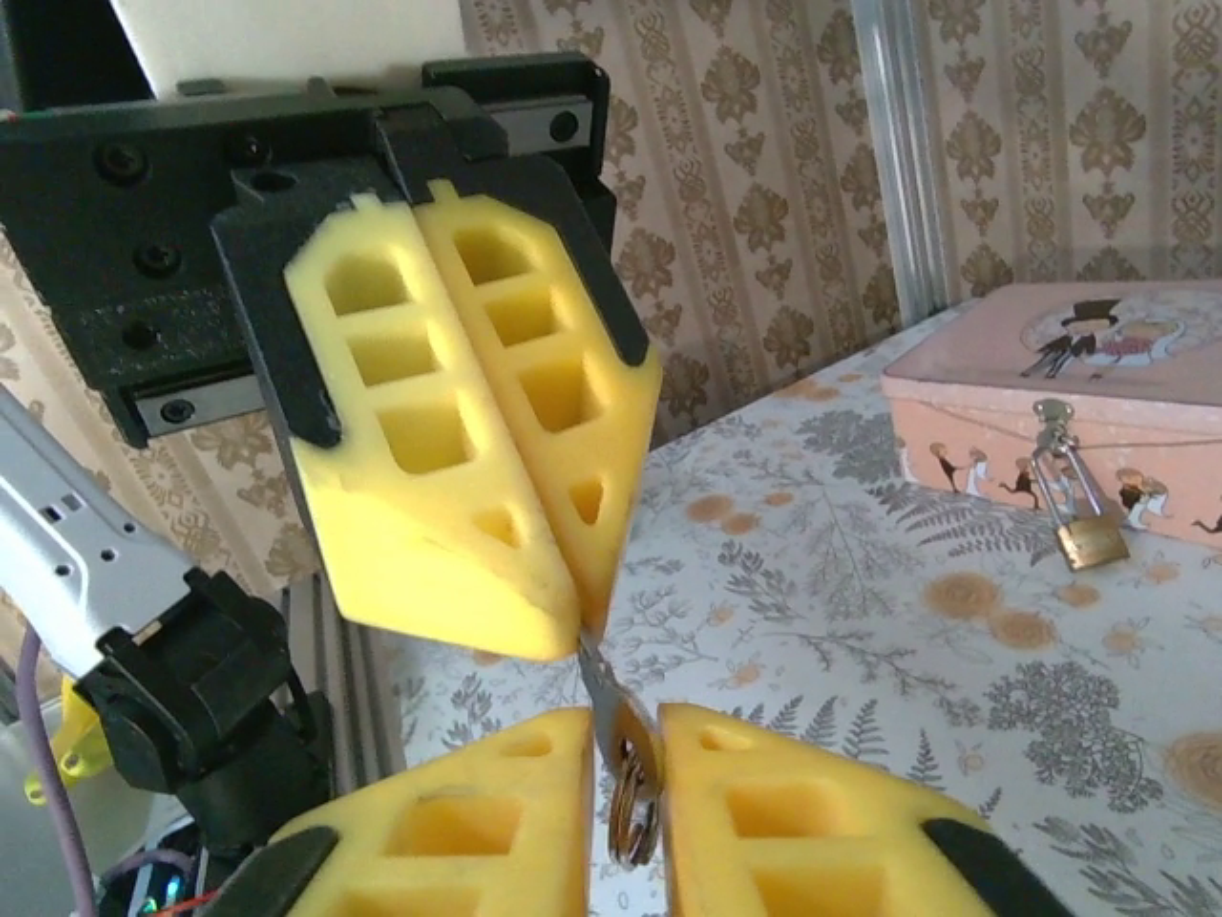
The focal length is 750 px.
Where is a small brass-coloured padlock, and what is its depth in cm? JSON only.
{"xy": [1089, 539], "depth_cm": 40.2}
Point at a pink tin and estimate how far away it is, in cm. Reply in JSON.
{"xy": [1127, 352], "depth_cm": 43.3}
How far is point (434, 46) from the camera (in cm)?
12.9
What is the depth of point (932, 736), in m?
0.35
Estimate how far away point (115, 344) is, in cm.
12.1
